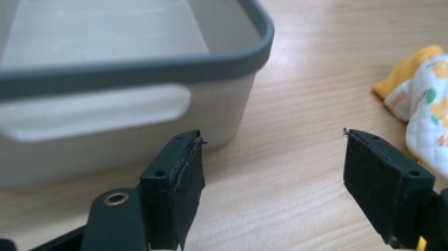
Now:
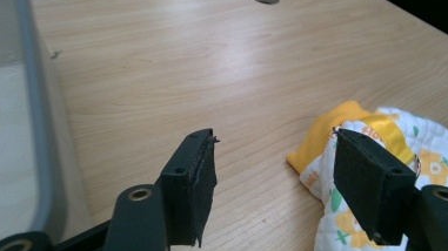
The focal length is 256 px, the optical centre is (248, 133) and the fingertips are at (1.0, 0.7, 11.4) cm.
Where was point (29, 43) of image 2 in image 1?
out of view
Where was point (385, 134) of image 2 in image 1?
out of view
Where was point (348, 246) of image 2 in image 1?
[440, 127]
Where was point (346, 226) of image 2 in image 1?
[439, 112]
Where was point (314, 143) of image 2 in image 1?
[402, 73]
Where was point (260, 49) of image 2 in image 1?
[343, 14]
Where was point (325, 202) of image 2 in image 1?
[416, 104]
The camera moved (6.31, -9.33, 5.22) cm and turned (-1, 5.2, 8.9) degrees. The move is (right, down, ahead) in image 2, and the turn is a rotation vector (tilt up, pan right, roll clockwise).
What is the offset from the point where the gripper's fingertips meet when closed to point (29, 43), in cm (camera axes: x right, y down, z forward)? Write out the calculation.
Same point in image 1: out of view, so can't triangulate
Depth by eye ≈ 14.6 cm
Right of the camera = (x − centre x) × depth / focal length = (29 − 248) × 14.6 / 256 = -12.5 cm
Down from the camera = (y − centre y) × depth / focal length = (43 − 133) × 14.6 / 256 = -5.1 cm
From the fingertips = (right, down, depth) − fingertips = (-12.5, -5.1, 14.6) − (1.0, 0.7, 11.4) = (-13.5, -5.8, 3.2) cm
Between the fingers? no
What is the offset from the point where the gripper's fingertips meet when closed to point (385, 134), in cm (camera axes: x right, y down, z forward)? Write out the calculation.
Same point in image 1: out of view, so can't triangulate
Depth by eye ≈ 18.5 cm
Right of the camera = (x − centre x) × depth / focal length = (385 − 248) × 18.5 / 256 = 9.9 cm
Down from the camera = (y − centre y) × depth / focal length = (134 − 133) × 18.5 / 256 = 0.1 cm
From the fingertips = (right, down, depth) − fingertips = (9.9, 0.1, 18.5) − (1.0, 0.7, 11.4) = (8.9, -0.6, 7.1) cm
Between the fingers? no
